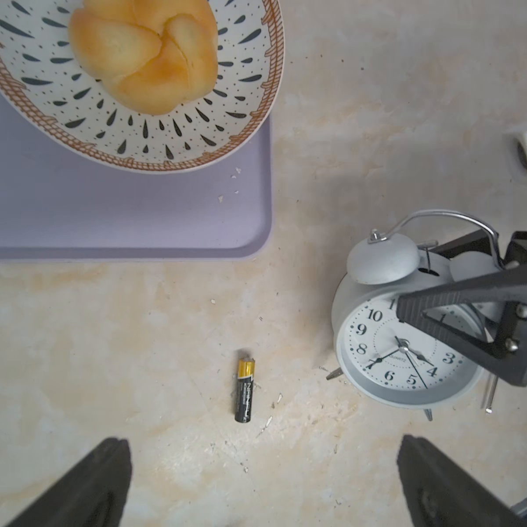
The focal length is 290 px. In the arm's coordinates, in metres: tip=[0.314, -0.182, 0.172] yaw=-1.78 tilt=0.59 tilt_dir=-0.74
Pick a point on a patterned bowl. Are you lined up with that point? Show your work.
Patterned bowl: pixel (16, 31)
Going straight down, the gripper lands at: (193, 348)
Error right in the picture ~ -0.115 m
Error up in the picture ~ 0.200 m
Picture right, in the arm's axes = (cos(yaw), sin(yaw)) = (cos(-1.78), sin(-1.78)) = (-0.208, -0.978)
Picture up, in the arm's axes = (-sin(yaw), cos(yaw)) = (0.978, -0.208)
Move = error right * picture right + error up * picture up = -0.115 * (-0.208, -0.978) + 0.200 * (0.978, -0.208) = (0.220, 0.071) m
Target = tip + move = (0.314, -0.182) + (0.220, 0.071) = (0.534, -0.111) m
Distance to move = sqrt(0.220**2 + 0.071**2) = 0.231 m
Lined up (within 0.02 m)? 0.231 >= 0.02, so no
